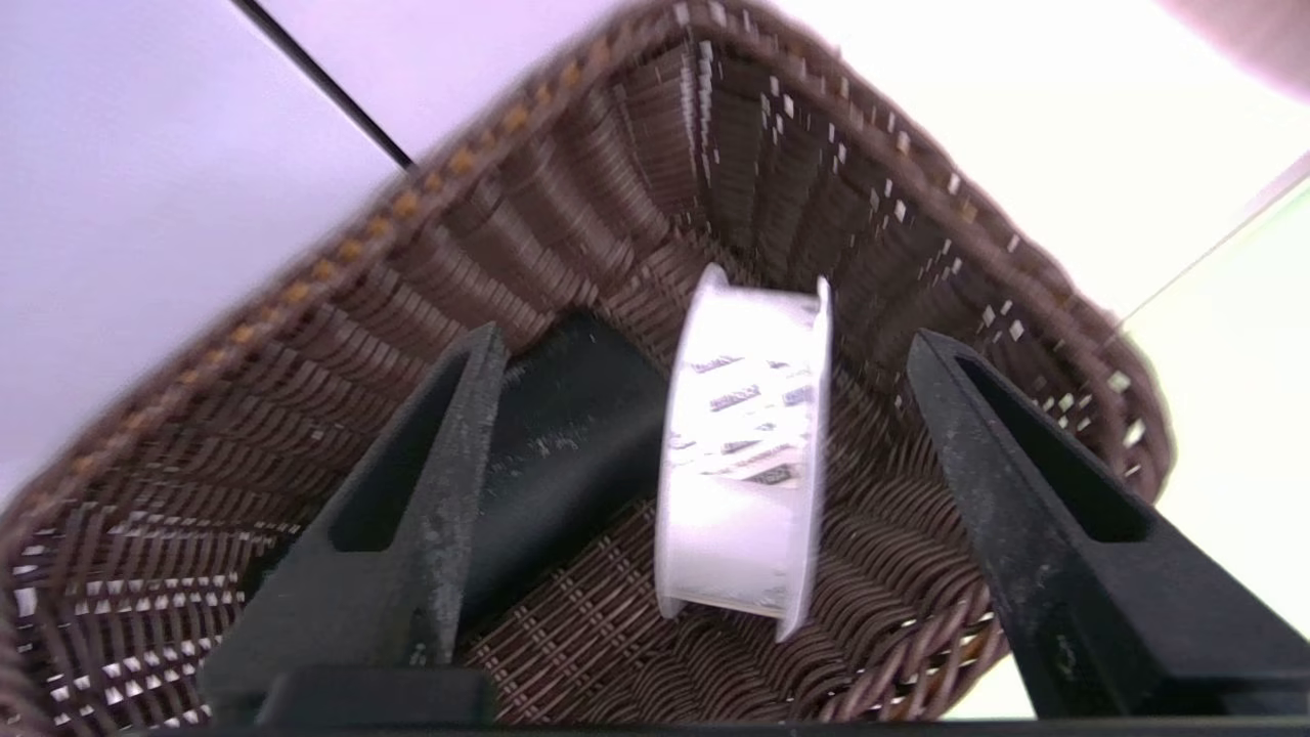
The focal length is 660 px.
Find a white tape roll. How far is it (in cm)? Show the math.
Pixel: (743, 462)
Opposite edges: (730, 610), (760, 288)
Size in the image = sqrt((760 - 730)^2 + (610 - 288)^2) = 323 px
Real size ≈ 8.7 cm
Distance from the camera = focal length * real size / size in the image = 660 * 8.7 / 323 = 17.8 cm
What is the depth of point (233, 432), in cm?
21.3
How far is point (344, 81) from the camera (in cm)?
16.7
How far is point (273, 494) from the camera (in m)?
0.246
